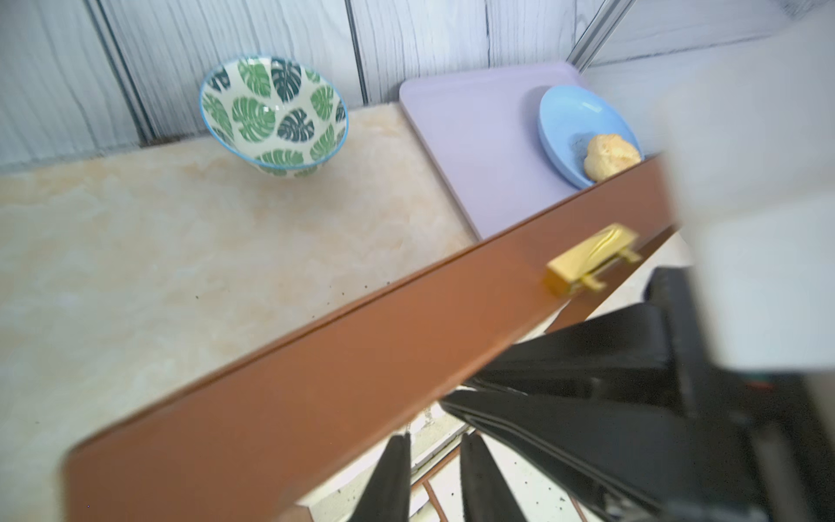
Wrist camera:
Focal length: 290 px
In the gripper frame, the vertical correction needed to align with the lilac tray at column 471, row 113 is 9.4 centimeters up.
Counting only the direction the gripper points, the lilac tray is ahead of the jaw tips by 39.7 centimeters.
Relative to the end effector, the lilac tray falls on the right.
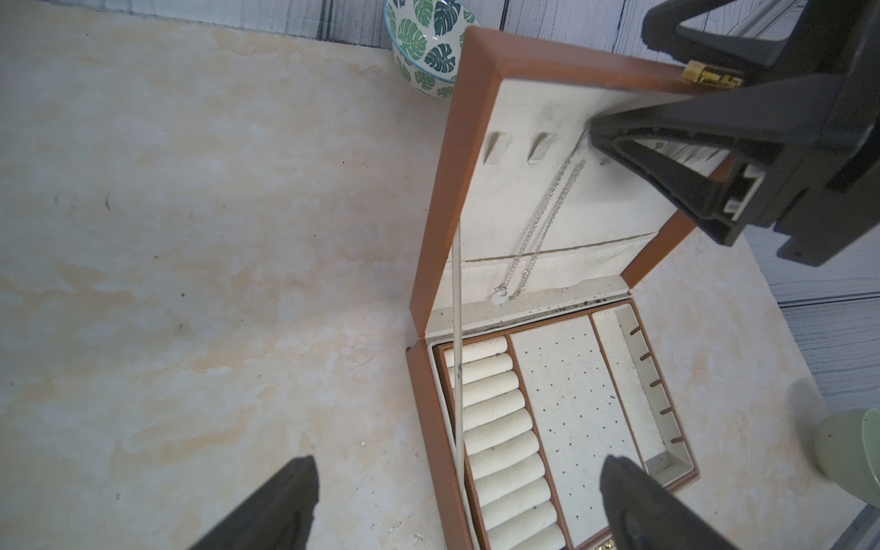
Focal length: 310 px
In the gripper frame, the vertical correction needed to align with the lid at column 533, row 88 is 9.8 centimeters up.
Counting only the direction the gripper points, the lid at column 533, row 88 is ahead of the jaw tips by 6.1 centimeters.
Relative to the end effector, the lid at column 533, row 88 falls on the right.
